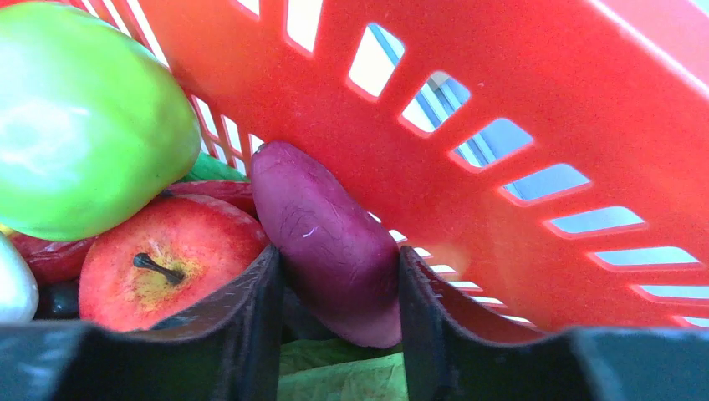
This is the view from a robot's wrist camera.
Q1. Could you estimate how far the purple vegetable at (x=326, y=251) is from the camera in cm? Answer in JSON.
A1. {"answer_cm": 12.2}

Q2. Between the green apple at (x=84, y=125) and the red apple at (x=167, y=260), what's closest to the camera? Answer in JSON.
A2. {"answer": "green apple"}

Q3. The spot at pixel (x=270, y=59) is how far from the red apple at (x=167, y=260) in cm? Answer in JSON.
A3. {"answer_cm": 8.2}

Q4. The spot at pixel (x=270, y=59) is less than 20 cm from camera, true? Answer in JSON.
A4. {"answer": true}

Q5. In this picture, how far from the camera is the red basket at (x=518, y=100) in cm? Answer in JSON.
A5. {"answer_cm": 6.9}

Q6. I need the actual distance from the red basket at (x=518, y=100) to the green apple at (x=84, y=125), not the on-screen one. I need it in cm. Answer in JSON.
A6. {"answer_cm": 11.7}

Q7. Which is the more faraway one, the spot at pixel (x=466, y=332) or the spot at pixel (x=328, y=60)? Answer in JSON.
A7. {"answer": "spot at pixel (x=328, y=60)"}

